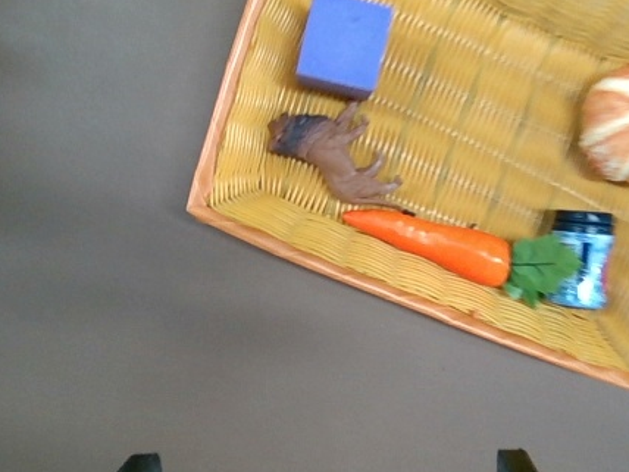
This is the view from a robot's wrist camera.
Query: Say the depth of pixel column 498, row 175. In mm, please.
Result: 478 mm
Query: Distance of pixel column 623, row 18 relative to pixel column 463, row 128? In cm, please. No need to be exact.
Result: 15 cm
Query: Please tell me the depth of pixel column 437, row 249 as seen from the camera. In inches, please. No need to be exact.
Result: 18 in
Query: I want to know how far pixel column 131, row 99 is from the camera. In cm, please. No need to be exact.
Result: 49 cm
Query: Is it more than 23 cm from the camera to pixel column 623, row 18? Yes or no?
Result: Yes
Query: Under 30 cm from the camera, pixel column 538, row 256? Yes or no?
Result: No
